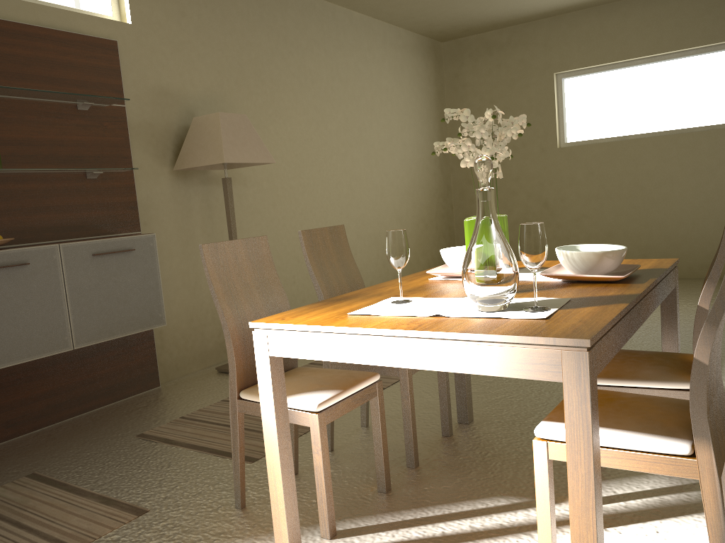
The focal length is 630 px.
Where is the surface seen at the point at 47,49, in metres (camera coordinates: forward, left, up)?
(3.58, 1.80, 1.27)

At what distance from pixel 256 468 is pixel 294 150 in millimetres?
3319

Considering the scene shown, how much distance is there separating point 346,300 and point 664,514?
4.21ft

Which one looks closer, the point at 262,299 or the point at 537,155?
the point at 262,299

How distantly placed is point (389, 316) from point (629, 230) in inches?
233

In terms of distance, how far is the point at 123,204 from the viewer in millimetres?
3989

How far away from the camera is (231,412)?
7.66ft

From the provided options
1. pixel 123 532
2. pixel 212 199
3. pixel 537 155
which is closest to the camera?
pixel 123 532

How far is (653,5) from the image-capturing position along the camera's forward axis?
6501mm

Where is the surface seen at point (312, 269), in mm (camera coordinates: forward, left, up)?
(2772, 220, 11)

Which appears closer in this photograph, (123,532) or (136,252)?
(123,532)

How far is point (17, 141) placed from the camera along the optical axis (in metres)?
3.44

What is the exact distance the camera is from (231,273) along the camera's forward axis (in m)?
2.38

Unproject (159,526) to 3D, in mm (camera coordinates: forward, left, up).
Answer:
(2311, 747, -939)

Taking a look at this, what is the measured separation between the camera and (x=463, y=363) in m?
1.53

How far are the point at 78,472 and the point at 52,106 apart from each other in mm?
2067

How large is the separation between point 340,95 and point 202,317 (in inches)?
105

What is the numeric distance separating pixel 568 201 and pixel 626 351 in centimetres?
521

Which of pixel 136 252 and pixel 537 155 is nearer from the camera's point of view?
pixel 136 252

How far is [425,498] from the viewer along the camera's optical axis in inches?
92.7

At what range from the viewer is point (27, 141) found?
3.49 metres

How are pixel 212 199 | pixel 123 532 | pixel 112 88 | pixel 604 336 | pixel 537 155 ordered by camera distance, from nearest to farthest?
pixel 604 336
pixel 123 532
pixel 112 88
pixel 212 199
pixel 537 155

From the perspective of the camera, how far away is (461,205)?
26.2 feet
